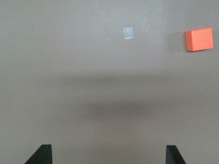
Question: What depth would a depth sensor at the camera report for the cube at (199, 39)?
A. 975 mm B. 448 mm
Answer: B

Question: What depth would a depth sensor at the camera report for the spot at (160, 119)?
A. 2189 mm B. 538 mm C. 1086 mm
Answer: B

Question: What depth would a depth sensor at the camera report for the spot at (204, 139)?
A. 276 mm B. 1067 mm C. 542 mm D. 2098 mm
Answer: C

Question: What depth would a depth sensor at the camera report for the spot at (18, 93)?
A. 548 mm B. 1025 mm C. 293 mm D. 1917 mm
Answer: A

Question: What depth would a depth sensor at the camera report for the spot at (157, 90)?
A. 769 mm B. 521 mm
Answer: B

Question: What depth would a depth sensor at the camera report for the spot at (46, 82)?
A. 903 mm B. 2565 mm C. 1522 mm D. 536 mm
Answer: D

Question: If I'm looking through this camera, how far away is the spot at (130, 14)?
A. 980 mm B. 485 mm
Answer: B

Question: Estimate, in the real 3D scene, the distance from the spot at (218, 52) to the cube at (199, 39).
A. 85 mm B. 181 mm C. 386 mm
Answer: A

